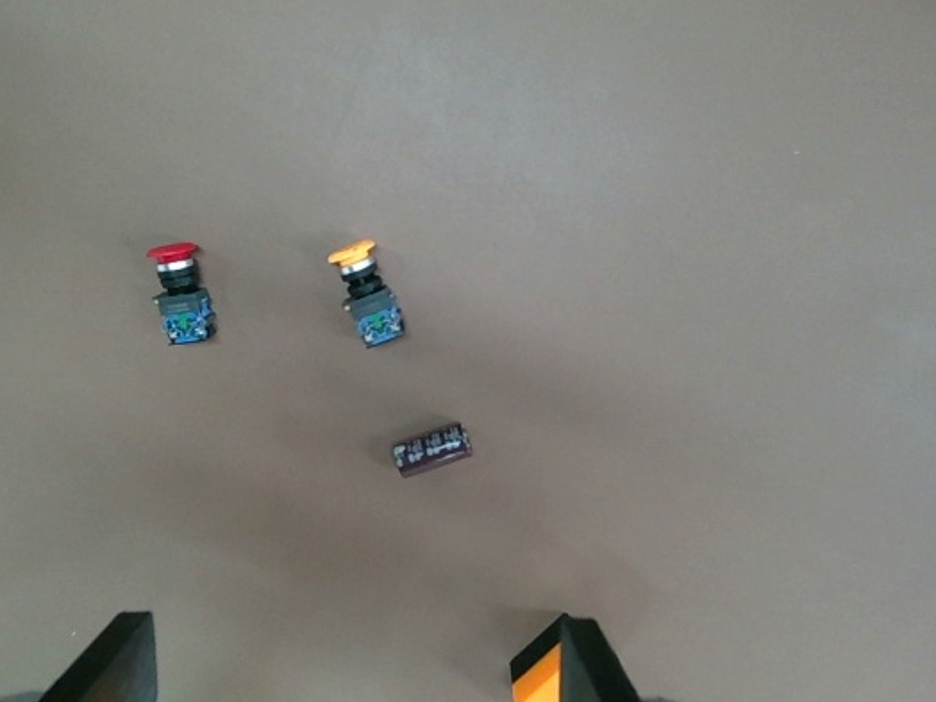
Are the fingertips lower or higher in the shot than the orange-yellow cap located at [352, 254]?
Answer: Lower
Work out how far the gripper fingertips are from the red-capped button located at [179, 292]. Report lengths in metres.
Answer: Around 0.441 metres
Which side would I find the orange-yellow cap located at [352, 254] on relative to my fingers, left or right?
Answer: Left
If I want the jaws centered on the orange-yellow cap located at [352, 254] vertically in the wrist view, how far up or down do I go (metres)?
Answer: Up 0.115 metres
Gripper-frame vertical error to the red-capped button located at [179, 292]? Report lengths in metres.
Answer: Up 0.087 metres
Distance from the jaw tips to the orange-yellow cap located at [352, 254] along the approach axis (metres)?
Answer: Around 0.380 metres
